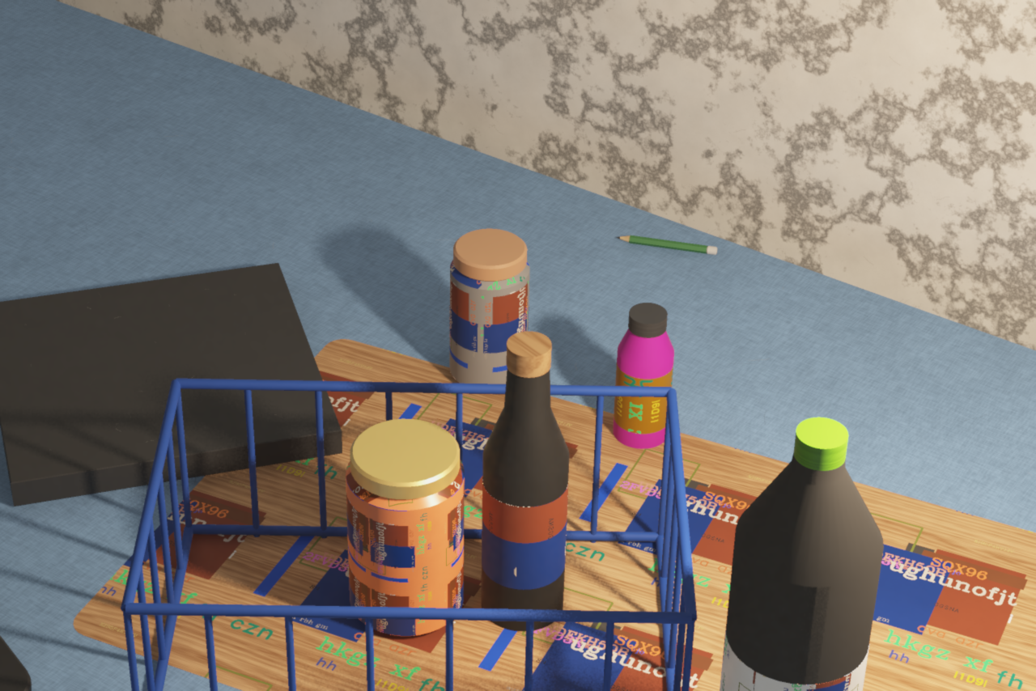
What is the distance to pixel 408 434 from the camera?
1.540m

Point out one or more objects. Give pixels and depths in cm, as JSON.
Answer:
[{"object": "bottle", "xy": [804, 575], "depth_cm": 127.8}]

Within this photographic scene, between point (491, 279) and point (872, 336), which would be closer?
point (491, 279)

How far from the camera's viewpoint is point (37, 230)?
2012 millimetres

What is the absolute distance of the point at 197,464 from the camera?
1.714m

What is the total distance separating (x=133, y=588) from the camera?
55.09 inches

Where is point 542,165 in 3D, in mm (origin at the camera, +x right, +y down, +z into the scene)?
(24, -178, 2188)

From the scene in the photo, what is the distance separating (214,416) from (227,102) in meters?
0.558

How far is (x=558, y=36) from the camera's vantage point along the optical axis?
2.098m

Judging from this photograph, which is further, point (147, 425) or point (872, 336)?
point (872, 336)

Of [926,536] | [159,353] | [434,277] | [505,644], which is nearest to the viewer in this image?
[505,644]

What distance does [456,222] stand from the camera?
2.037m

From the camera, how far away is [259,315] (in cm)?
186.3

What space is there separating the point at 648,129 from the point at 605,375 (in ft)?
1.118

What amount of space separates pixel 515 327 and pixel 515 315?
0.47 inches

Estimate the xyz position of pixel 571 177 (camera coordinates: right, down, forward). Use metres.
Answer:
(0.052, -0.165, 2.174)

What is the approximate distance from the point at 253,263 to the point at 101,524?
375 millimetres

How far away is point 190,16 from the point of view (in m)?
2.374
